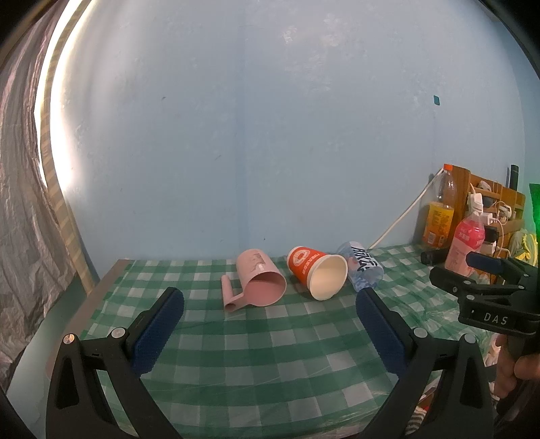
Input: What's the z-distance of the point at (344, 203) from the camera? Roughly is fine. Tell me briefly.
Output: 19 in from the camera.
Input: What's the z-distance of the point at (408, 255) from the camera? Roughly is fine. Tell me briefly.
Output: 19 in from the camera.
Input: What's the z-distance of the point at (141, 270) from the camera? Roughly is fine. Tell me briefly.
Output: 16 in from the camera.
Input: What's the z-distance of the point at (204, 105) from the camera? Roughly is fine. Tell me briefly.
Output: 14 in from the camera.
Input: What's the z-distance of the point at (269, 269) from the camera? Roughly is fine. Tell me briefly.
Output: 13 in from the camera.
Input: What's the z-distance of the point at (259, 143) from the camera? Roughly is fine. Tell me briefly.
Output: 16 in from the camera.
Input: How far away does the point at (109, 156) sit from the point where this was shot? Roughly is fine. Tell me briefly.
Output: Approximately 14 in.
